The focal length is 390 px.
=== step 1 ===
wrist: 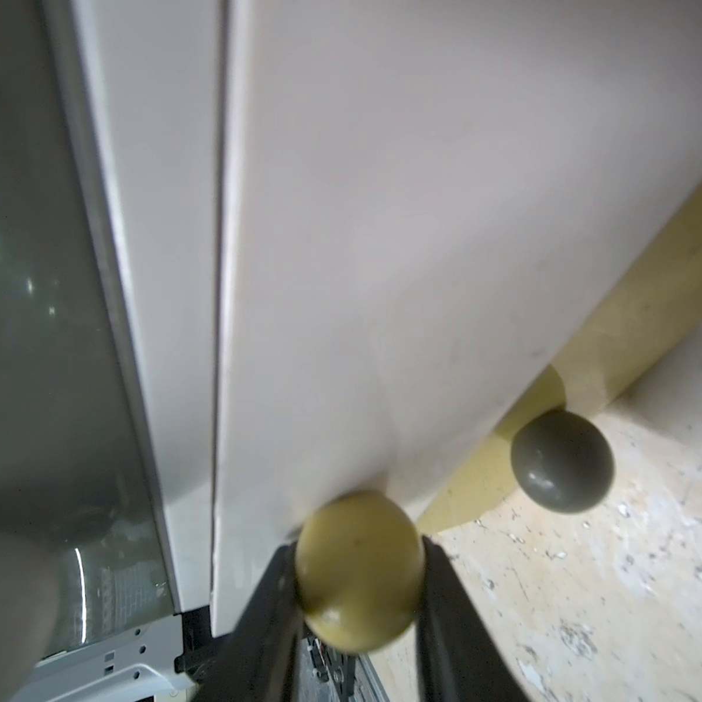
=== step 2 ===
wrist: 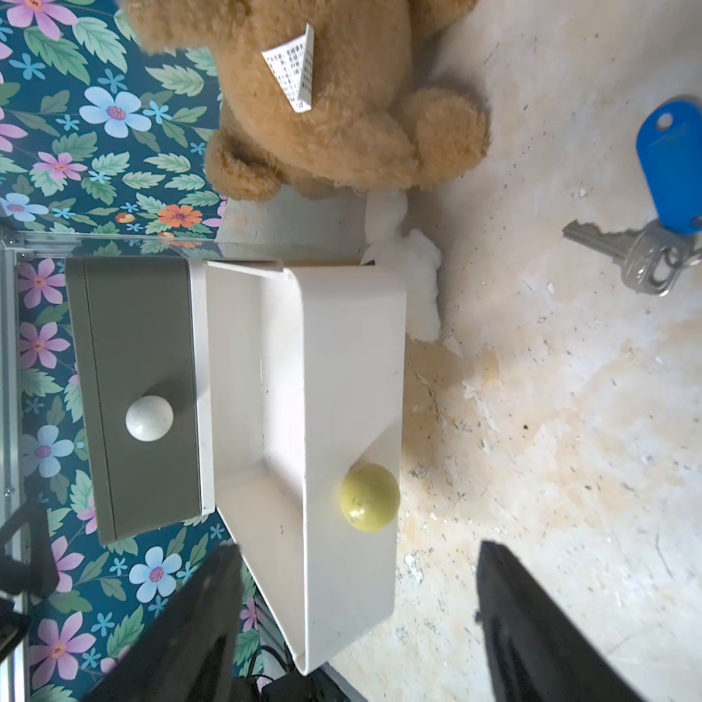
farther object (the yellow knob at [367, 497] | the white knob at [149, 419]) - The white knob
